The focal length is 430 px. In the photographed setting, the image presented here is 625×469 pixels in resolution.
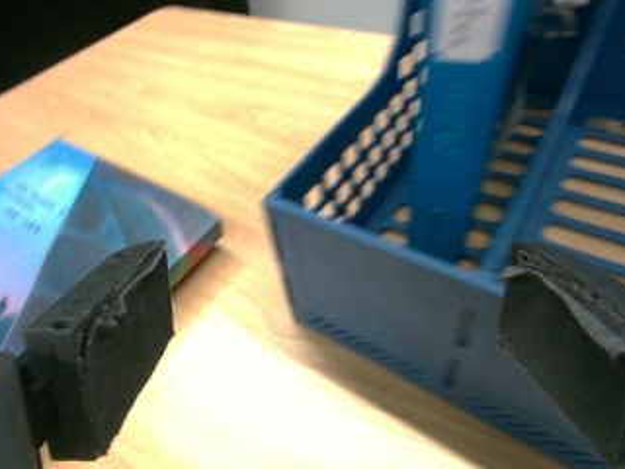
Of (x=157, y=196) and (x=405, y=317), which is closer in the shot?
(x=405, y=317)

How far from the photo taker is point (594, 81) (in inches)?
11.72

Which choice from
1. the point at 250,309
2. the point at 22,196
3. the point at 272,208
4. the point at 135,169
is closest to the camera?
the point at 272,208

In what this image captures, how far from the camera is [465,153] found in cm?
17.0

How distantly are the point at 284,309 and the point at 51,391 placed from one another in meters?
0.175

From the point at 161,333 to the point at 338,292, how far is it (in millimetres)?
101

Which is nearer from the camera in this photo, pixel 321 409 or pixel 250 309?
pixel 321 409

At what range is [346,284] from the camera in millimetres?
171

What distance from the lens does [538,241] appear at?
9.60 inches

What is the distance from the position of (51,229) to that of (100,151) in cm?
13.2

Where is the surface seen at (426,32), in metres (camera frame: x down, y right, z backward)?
(-0.068, 0.039, -0.144)

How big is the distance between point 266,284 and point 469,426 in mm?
126

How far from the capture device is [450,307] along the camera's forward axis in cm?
14.4

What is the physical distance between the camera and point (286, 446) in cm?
18.7

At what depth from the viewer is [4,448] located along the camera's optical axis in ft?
0.153

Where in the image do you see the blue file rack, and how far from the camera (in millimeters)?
(395, 284), 152 millimeters

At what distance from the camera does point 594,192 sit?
264 mm

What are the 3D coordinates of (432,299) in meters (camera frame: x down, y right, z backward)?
(0.022, 0.041, -0.147)
